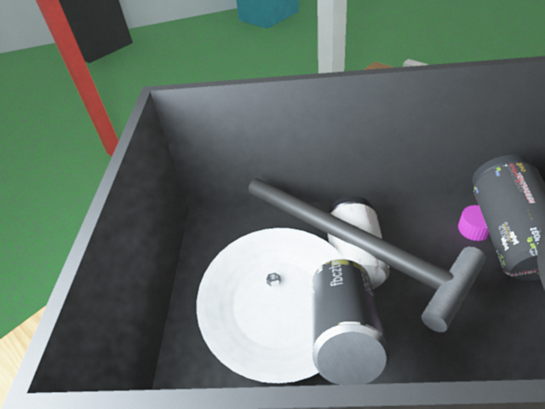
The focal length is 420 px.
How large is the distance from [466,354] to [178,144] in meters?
0.45

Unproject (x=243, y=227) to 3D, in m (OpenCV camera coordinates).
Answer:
(-0.046, 0.036, 0.646)

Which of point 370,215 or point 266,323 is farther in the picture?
point 370,215

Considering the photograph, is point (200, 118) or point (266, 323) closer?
point (266, 323)

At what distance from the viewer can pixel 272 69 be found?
2.54 meters

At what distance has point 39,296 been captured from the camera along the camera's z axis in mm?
1495

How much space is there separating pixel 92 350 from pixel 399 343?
1.106 feet

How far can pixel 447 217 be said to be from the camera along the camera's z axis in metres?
0.62

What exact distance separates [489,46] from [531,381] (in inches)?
107.95

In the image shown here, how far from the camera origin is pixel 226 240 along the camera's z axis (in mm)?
630

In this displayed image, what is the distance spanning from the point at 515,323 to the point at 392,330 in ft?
0.48

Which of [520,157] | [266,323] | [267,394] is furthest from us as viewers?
[520,157]

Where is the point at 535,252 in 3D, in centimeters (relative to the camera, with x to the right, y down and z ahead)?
(29.4, 5.4, 46.7)

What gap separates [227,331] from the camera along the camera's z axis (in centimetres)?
47.3

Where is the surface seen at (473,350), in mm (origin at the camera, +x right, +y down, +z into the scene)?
(231, 168, 481)

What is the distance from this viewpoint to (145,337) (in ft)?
1.54

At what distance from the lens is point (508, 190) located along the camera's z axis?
51.7 centimetres

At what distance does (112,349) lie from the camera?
1.281 feet

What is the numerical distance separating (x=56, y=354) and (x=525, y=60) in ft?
1.90

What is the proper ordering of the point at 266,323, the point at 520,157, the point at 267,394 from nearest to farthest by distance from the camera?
1. the point at 267,394
2. the point at 266,323
3. the point at 520,157

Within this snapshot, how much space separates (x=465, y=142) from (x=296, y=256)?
291 millimetres

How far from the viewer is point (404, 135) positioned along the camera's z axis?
0.58 meters

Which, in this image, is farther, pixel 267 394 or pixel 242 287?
pixel 242 287
